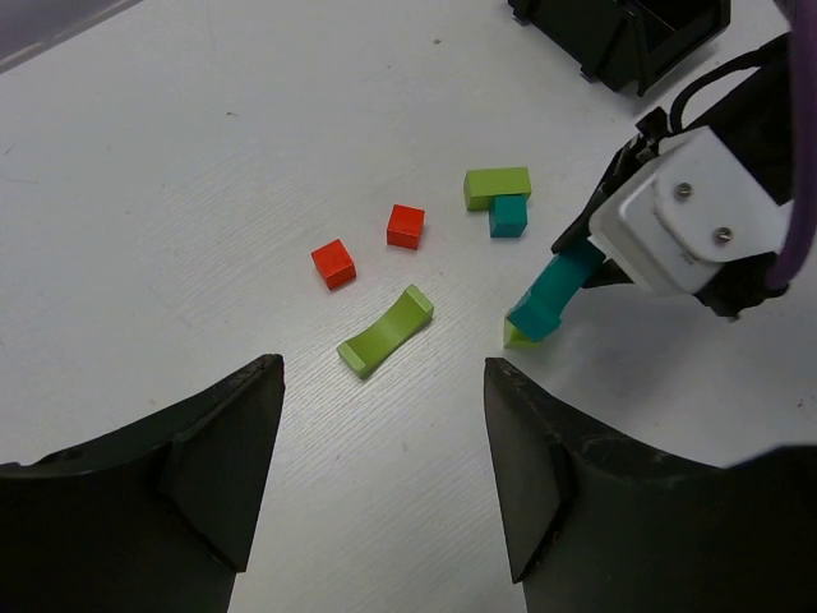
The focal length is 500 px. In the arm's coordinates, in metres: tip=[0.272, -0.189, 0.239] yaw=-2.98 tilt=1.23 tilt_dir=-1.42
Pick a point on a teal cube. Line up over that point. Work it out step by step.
Teal cube: at (508, 210)
Going straight down, the gripper lands at: (381, 441)
Offset right in the image ~ 0.098 m
Offset up in the image ~ 0.176 m
Image right, in the arm's axes = (cos(yaw), sin(yaw)) = (cos(-2.98), sin(-2.98)) = (-0.987, -0.161)
Image up, in the arm's axes = (-sin(yaw), cos(yaw)) = (0.161, -0.987)
Move = offset right * image right + offset up * image up = 0.098 * (-0.987, -0.161) + 0.176 * (0.161, -0.987) = (-0.068, -0.189) m
Target = tip + move = (0.272, -0.189) + (-0.068, -0.189) = (0.204, -0.378) m
Distance to move = sqrt((-0.068)**2 + (-0.189)**2) = 0.201 m
Already lined up (within 0.02 m)? 0.201 >= 0.02, so no
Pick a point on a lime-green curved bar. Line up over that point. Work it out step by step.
Lime-green curved bar: at (364, 351)
Going straight down, the gripper lands at: (381, 441)
Offset right in the image ~ -0.013 m
Offset up in the image ~ 0.063 m
Image right, in the arm's axes = (cos(yaw), sin(yaw)) = (cos(-2.98), sin(-2.98)) = (-0.987, -0.161)
Image up, in the arm's axes = (-sin(yaw), cos(yaw)) = (0.161, -0.987)
Move = offset right * image right + offset up * image up = -0.013 * (-0.987, -0.161) + 0.063 * (0.161, -0.987) = (0.023, -0.060) m
Target = tip + move = (0.272, -0.189) + (0.023, -0.060) = (0.295, -0.249) m
Distance to move = sqrt(0.023**2 + (-0.060)**2) = 0.064 m
Already lined up (within 0.02 m)? 0.064 >= 0.02, so no
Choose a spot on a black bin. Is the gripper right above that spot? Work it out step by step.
Black bin: at (626, 41)
Going straight down, the gripper lands at: (381, 441)
Offset right in the image ~ 0.198 m
Offset up in the image ~ 0.317 m
Image right, in the arm's axes = (cos(yaw), sin(yaw)) = (cos(-2.98), sin(-2.98)) = (-0.987, -0.161)
Image up, in the arm's axes = (-sin(yaw), cos(yaw)) = (0.161, -0.987)
Move = offset right * image right + offset up * image up = 0.198 * (-0.987, -0.161) + 0.317 * (0.161, -0.987) = (-0.144, -0.345) m
Target = tip + move = (0.272, -0.189) + (-0.144, -0.345) = (0.128, -0.534) m
Distance to move = sqrt((-0.144)**2 + (-0.345)**2) = 0.374 m
Lined up (within 0.02 m)? 0.374 >= 0.02, so no
